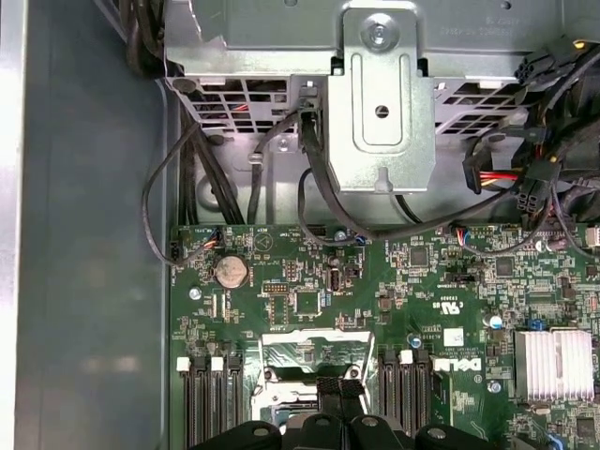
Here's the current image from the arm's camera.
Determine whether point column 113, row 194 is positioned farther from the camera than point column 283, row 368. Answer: Nope
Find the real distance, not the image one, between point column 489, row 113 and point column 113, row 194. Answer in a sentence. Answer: In the real scene, point column 489, row 113 and point column 113, row 194 are separated by 0.208 meters, point to point.
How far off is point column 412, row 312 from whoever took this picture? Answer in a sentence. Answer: The range from the camera to point column 412, row 312 is 0.243 meters.
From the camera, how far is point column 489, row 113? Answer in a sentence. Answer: Seen from the camera, point column 489, row 113 lies at a depth of 0.216 meters.
